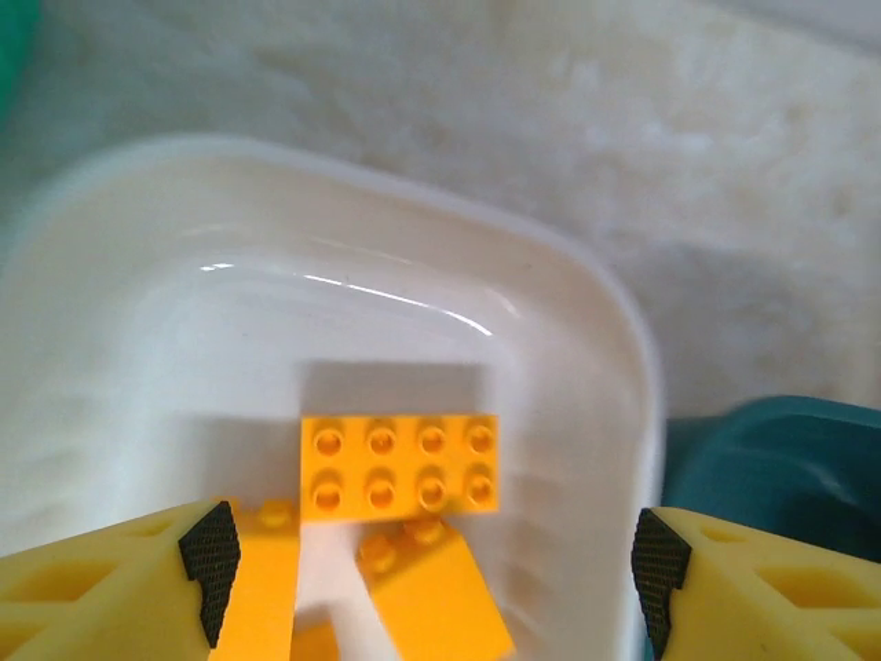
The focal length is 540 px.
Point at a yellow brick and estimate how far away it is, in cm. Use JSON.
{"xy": [432, 599], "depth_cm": 15.5}
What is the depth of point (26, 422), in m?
0.15
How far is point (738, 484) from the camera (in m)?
0.22
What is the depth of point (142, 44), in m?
0.18
